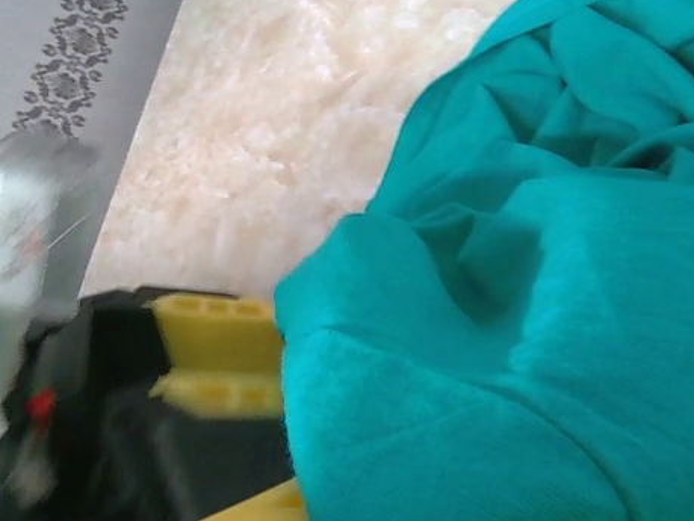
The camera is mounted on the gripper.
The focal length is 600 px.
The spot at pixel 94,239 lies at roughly 27.5 inches from the camera.
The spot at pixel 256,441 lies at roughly 5.8 inches from the camera.
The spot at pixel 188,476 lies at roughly 5.5 inches from the camera.
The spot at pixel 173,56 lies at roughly 26.6 inches from the camera.
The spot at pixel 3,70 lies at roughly 25.4 inches from the camera.
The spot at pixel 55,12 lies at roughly 26.7 inches from the camera.
